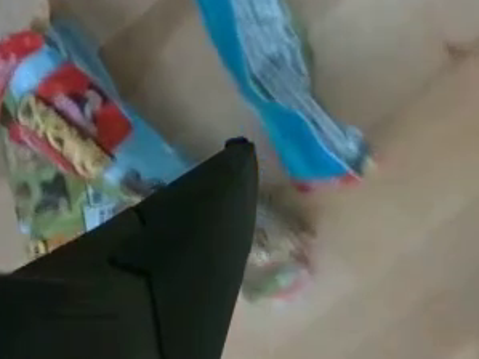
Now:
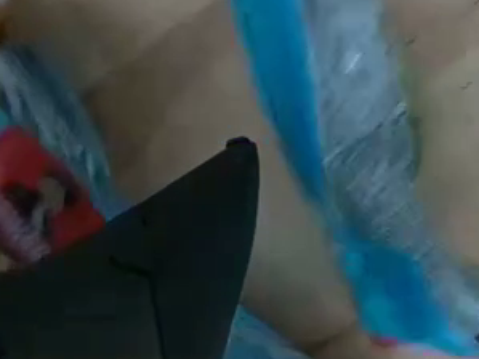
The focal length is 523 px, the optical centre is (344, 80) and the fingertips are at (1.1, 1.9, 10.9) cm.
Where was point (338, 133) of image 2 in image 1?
[257, 54]
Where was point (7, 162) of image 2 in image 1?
[69, 81]
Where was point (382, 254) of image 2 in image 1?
[288, 121]
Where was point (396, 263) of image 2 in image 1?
[301, 128]
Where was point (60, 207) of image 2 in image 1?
[99, 107]
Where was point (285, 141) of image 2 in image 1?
[226, 61]
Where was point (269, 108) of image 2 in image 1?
[217, 43]
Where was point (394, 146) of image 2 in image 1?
[292, 61]
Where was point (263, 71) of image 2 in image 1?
[211, 22]
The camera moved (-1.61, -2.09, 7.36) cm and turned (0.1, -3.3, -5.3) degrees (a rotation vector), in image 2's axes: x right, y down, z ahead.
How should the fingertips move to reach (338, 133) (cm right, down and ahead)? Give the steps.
Match in image 1: (257, 54)
Lens distortion: small
Corrected for the turn = (257, 54) rotated by (-0.1, 3.3, 5.3) degrees = (290, 49)
Parallax in y = 49 - 133 = -84 px
Pixels from centre = 49 - 80 = -31 px
Depth = (focal length * move down - pixels from centre * move ahead) / parallax = (523 * (-2.09) - (-31) * 7.36) / (-84) = (-1093.07 - (-228.16)) / (-84) = -864.91 / (-84) = 10.3 cm
Right of the camera = (x - centre x) * depth / focal length = (338 - 344) * 10.3 / 523 = -0.1 cm
Down from the camera = (y - centre y) * depth / focal length = (133 - 80) * 10.3 / 523 = 1.0 cm
From the fingertips = (right, down, depth) - fingertips = (-0.1, 1.0, 10.3) - (1.1, 1.9, 10.9) = (-1.2, -0.9, -0.6) cm
Between the fingers? yes
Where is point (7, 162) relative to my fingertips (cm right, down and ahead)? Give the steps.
Match in image 1: (69, 81)
Lens distortion: small
Corrected for the turn = (69, 81) rotated by (-0.1, 3.3, 5.3) degrees = (107, 59)
Parallax in y = 59 - 162 = -103 px
Pixels from centre = 59 - 80 = -21 px
Depth = (focal length * move down - pixels from centre * move ahead) / parallax = (523 * (-2.09) - (-21) * 7.36) / (-103) = (-1093.07 - (-154.56)) / (-103) = -938.51 / (-103) = 9.1 cm
Right of the camera = (x - centre x) * depth / focal length = (7 - 344) * 9.1 / 523 = -5.9 cm
Down from the camera = (y - centre y) * depth / focal length = (162 - 80) * 9.1 / 523 = 1.4 cm
From the fingertips = (right, down, depth) - fingertips = (-5.9, 1.4, 9.1) - (1.1, 1.9, 10.9) = (-7.0, -0.5, -1.8) cm
Between the fingers? no
